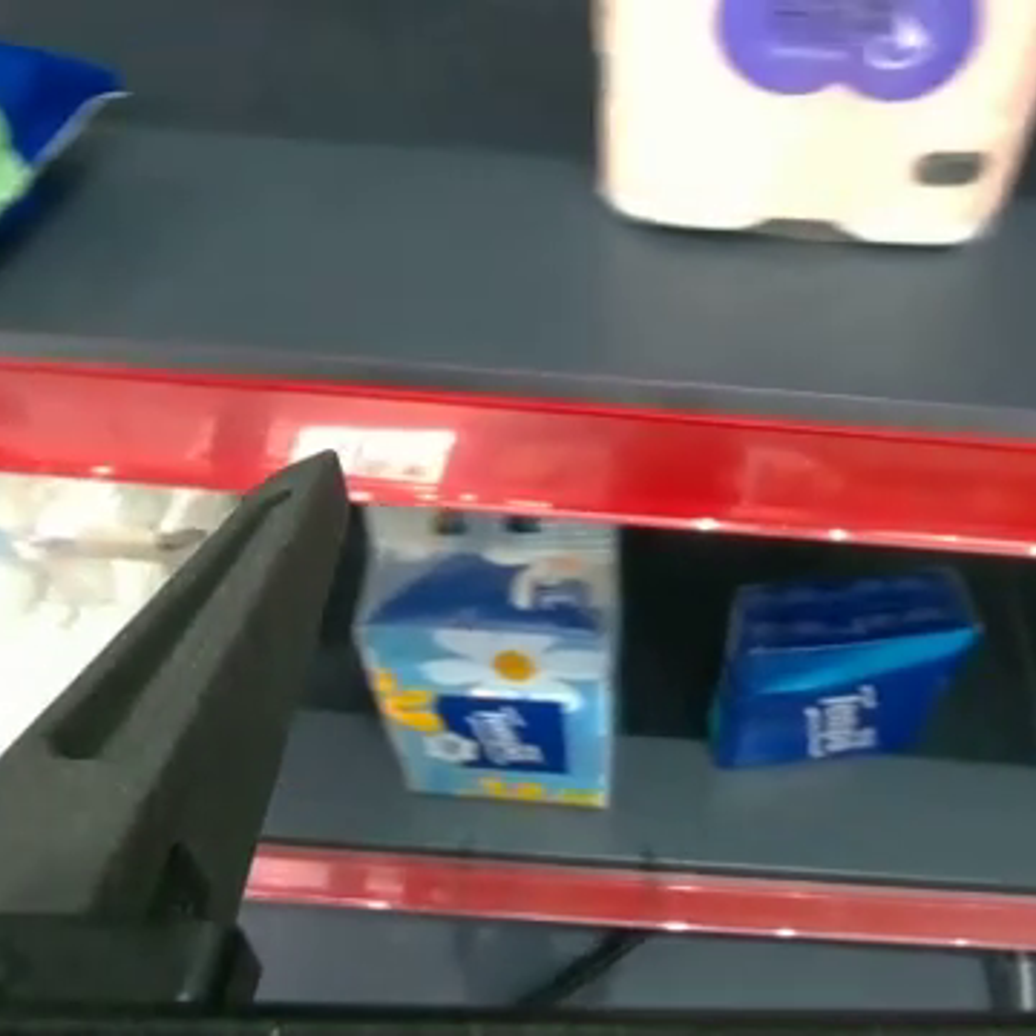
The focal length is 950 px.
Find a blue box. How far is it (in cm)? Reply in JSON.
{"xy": [835, 677], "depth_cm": 58.6}
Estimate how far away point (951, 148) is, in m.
0.334
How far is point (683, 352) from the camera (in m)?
0.321
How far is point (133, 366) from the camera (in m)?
0.316
